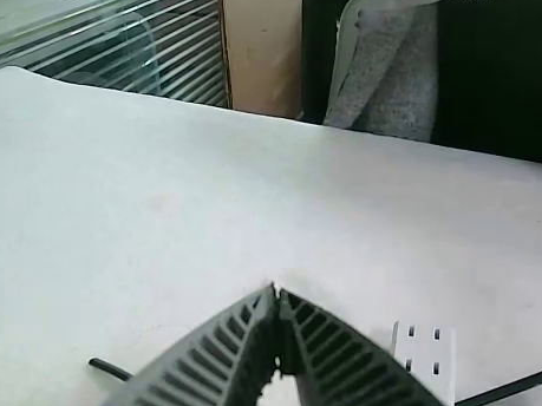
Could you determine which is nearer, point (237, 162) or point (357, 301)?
point (357, 301)

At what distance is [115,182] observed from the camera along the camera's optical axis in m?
0.41

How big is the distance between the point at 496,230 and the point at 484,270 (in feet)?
0.15

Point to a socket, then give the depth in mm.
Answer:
[423,347], 257 mm

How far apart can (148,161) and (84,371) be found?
20.5cm

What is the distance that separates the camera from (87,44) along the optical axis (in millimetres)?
817

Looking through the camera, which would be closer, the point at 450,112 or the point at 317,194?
the point at 317,194

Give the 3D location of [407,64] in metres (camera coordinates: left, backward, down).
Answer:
(-0.118, -0.451, -0.120)

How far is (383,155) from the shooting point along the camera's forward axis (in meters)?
0.45

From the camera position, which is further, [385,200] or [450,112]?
[450,112]

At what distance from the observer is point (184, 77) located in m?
1.04

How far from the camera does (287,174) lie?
0.42m

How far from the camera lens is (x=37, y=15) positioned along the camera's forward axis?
2.421ft

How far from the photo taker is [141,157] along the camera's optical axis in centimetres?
44.4

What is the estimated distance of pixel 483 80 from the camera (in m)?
0.46

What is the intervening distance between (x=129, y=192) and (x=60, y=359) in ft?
0.50

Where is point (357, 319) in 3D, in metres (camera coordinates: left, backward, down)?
(-0.048, -0.293, 0.064)

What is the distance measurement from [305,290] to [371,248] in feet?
0.20
